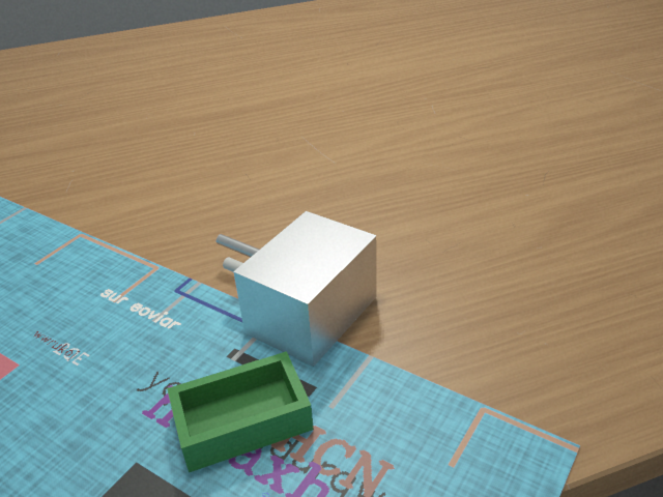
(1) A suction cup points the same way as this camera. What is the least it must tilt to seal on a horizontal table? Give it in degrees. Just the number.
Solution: 53
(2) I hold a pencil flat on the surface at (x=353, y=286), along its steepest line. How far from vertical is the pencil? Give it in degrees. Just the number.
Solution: 0
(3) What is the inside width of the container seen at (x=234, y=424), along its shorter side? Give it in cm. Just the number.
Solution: 3.4
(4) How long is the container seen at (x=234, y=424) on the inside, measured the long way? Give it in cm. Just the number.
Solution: 6.4
